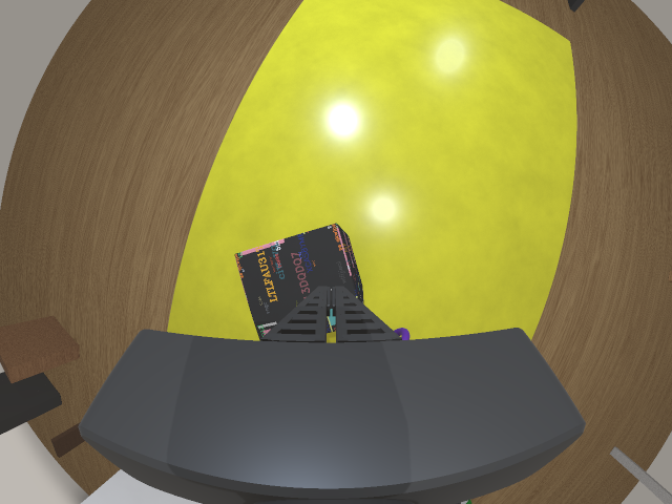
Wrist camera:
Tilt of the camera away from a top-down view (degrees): 5 deg
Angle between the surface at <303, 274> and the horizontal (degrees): 0 deg
